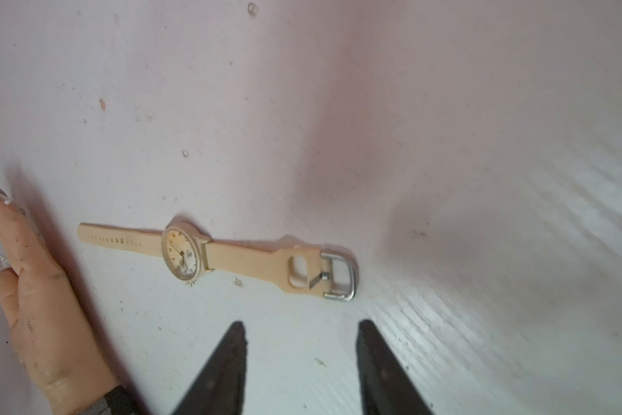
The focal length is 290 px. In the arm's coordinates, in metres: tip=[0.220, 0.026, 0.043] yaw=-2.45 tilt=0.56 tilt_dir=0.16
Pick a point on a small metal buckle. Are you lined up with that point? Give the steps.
Small metal buckle: pixel (344, 297)
Going straight down, the gripper lands at: (349, 284)
Offset right in the picture ≈ -0.002 m
Offset up in the picture ≈ -0.006 m
Picture right, in the arm's axes = (cos(yaw), sin(yaw)) = (cos(-2.45), sin(-2.45)) = (-0.770, -0.638)
Picture up, in the arm's axes = (-sin(yaw), cos(yaw)) = (0.638, -0.770)
Move = offset right × picture right + offset up × picture up = -0.002 × (-0.770, -0.638) + (-0.006) × (0.638, -0.770) = (-0.002, 0.006) m
Goal = tip + move = (0.220, 0.026) + (-0.002, 0.006) = (0.218, 0.032) m
Distance to move = √((-0.002)² + 0.006²) = 0.006 m
Lined up (within 0.02 m)? 0.006 < 0.02, so yes
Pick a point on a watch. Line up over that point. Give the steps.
Watch: pixel (193, 255)
Going straight down, the gripper lands at: (349, 284)
Offset right in the picture ≈ -0.094 m
Offset up in the picture ≈ -0.008 m, ignoring height (the point only appears above the landing spot because of the viewpoint)
Picture right, in the arm's axes = (cos(yaw), sin(yaw)) = (cos(-2.45), sin(-2.45)) = (-0.770, -0.638)
Picture up, in the arm's axes = (-sin(yaw), cos(yaw)) = (0.638, -0.770)
Move = offset right × picture right + offset up × picture up = -0.094 × (-0.770, -0.638) + (-0.008) × (0.638, -0.770) = (0.067, 0.066) m
Goal = tip + move = (0.220, 0.026) + (0.067, 0.066) = (0.287, 0.092) m
Distance to move = √(0.067² + 0.066²) = 0.094 m
Lined up before moving (within 0.02 m)? 0.094 ≥ 0.02, so no
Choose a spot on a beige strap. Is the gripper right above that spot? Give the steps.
Beige strap: pixel (244, 261)
Going straight down, the gripper lands at: (349, 284)
Offset right in the picture ≈ -0.058 m
Offset up in the picture ≈ -0.004 m
Picture right, in the arm's axes = (cos(yaw), sin(yaw)) = (cos(-2.45), sin(-2.45)) = (-0.770, -0.638)
Picture up, in the arm's axes = (-sin(yaw), cos(yaw)) = (0.638, -0.770)
Move = offset right × picture right + offset up × picture up = -0.058 × (-0.770, -0.638) + (-0.004) × (0.638, -0.770) = (0.042, 0.040) m
Goal = tip + move = (0.220, 0.026) + (0.042, 0.040) = (0.262, 0.066) m
Distance to move = √(0.042² + 0.040²) = 0.058 m
Lined up (within 0.02 m)? 0.058 ≥ 0.02, so no
